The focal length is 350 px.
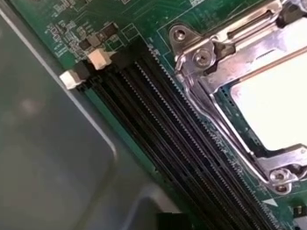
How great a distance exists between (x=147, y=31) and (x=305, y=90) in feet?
0.227

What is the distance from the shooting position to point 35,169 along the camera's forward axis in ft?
0.478

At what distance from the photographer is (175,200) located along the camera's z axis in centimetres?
20.9

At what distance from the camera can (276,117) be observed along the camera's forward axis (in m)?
0.147

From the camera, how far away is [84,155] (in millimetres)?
171

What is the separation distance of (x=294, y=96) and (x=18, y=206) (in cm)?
11.8

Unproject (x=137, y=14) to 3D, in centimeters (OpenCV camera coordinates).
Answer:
(-0.7, -4.3, 14.9)

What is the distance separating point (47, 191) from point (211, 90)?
3.25 inches

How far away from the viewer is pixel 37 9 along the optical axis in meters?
0.162

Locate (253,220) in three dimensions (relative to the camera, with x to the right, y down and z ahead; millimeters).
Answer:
(56, 59, 194)

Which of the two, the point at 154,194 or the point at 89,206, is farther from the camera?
the point at 154,194

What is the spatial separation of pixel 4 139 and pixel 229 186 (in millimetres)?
114

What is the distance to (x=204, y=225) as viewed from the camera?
21.0 centimetres

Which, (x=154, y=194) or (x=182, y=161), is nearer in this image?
(x=182, y=161)

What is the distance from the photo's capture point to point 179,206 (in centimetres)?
21.1

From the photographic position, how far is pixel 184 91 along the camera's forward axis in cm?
15.8

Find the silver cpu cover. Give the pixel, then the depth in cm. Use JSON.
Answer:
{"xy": [215, 65], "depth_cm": 14.5}
